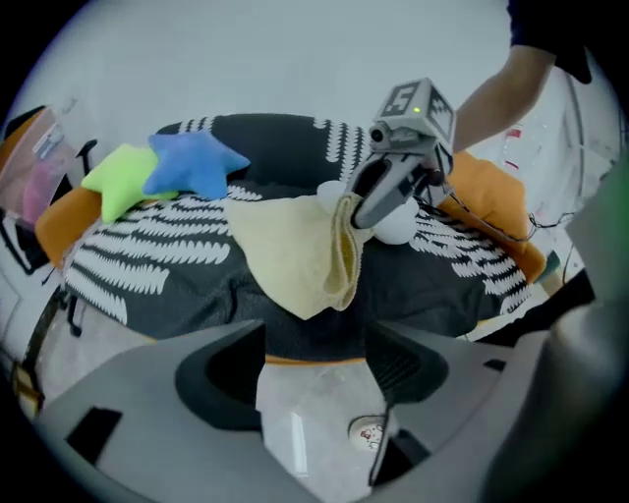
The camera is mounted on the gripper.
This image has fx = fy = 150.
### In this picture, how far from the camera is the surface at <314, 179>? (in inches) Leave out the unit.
21.8

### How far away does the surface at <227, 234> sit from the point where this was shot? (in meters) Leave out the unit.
0.260

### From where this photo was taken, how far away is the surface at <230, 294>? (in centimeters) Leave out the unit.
15.6

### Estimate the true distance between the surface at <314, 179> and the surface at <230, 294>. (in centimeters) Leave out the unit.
52.8

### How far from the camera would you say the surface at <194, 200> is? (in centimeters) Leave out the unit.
34.6

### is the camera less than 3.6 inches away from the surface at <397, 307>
No.

